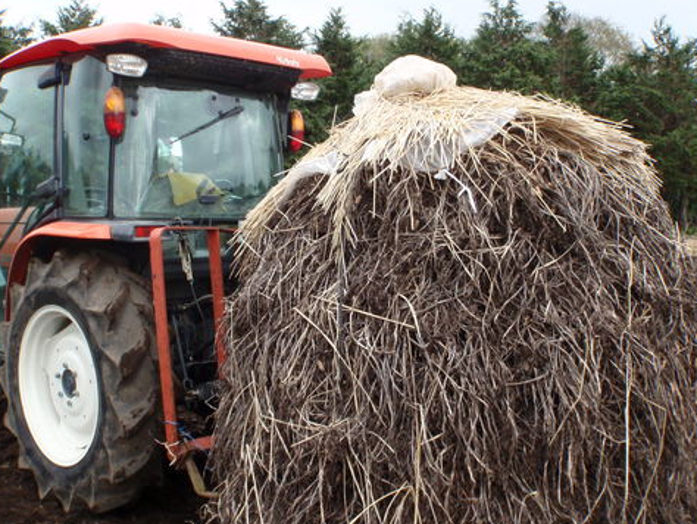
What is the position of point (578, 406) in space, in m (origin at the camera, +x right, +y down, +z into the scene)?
(0.72, 0.45, 2.21)

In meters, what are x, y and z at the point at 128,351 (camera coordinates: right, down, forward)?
(-0.94, 0.38, 2.92)

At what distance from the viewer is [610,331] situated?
2.28m

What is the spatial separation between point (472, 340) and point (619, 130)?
1146 mm

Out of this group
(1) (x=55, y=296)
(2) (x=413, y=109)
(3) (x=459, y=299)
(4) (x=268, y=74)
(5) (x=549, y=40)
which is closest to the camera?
(3) (x=459, y=299)

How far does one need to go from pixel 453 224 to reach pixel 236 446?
3.64 ft

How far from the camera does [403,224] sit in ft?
7.70

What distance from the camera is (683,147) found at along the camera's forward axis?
78.3ft

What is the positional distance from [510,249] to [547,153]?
0.44m

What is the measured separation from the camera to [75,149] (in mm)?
3491

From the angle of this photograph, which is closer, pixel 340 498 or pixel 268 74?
pixel 340 498

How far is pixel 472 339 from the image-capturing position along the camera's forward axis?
220 cm

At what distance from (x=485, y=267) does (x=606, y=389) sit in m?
0.56

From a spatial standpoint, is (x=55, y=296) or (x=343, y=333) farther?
(x=55, y=296)

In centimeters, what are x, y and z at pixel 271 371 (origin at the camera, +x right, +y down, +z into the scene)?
(-27, 39, 242)

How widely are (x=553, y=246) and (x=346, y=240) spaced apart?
69 cm

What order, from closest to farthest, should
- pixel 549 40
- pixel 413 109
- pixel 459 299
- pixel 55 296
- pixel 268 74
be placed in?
pixel 459 299 < pixel 413 109 < pixel 55 296 < pixel 268 74 < pixel 549 40

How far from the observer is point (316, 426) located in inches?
88.9

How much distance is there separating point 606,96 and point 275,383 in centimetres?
2381

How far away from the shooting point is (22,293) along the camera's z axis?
340cm

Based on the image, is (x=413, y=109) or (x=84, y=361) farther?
(x=84, y=361)

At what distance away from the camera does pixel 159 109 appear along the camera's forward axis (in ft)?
11.4

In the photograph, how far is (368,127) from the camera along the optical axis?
8.66 feet
